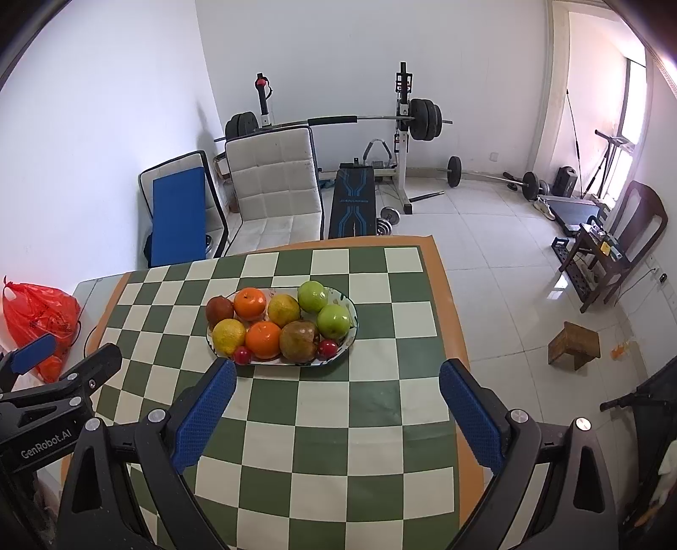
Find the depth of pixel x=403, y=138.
about 164.9 centimetres

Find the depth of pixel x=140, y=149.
about 90.9 centimetres

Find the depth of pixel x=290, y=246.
about 59.8 centimetres

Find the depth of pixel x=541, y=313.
about 118.7 centimetres

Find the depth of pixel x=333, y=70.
about 145.2 centimetres

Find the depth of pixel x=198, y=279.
about 55.4 centimetres

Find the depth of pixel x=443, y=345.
about 41.1 centimetres

